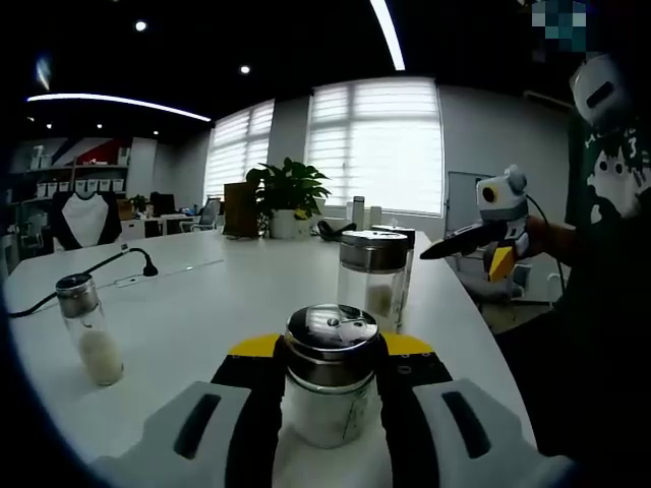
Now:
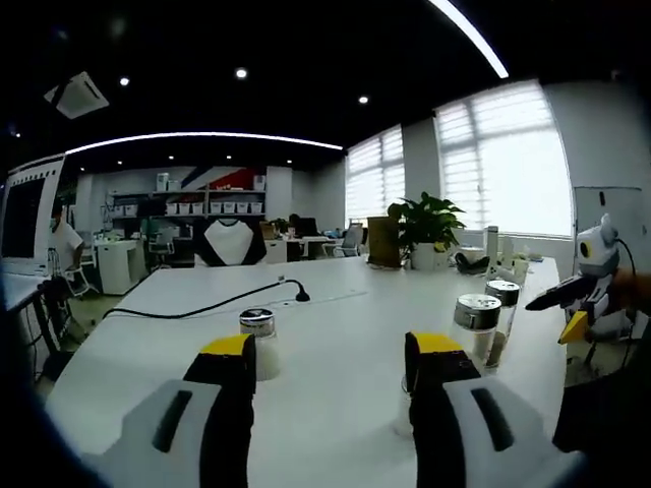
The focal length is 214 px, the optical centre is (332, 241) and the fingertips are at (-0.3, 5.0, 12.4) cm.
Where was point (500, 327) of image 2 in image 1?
[406, 271]
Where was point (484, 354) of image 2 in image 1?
[392, 306]
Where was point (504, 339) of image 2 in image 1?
[404, 292]
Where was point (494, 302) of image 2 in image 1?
[397, 235]
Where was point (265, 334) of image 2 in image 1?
[86, 311]
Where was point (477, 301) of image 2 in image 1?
[373, 234]
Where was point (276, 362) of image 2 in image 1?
[115, 356]
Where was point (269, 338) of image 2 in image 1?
[92, 316]
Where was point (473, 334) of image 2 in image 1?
[373, 279]
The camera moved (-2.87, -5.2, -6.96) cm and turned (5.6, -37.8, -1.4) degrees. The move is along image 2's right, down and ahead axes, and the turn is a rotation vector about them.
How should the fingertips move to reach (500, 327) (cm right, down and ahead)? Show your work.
In image 1: (406, 271)
Lens distortion: too large to triangulate
Depth ≈ 20.1 cm
Right of the camera ≈ 22.4 cm
Down from the camera ≈ 11.5 cm
Offset = (right, down, depth) - fingertips = (22.4, 11.5, 20.1) - (-0.3, 5.0, 12.4) = (22.7, 6.5, 7.7) cm
Between the fingers? no
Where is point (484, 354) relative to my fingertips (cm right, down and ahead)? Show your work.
In image 1: (392, 306)
Lens distortion: too large to triangulate
Depth ≈ 15.7 cm
Right of the camera ≈ 15.8 cm
Down from the camera ≈ 11.7 cm
Offset = (right, down, depth) - fingertips = (15.8, 11.7, 15.7) - (-0.3, 5.0, 12.4) = (16.1, 6.7, 3.3) cm
Between the fingers? no
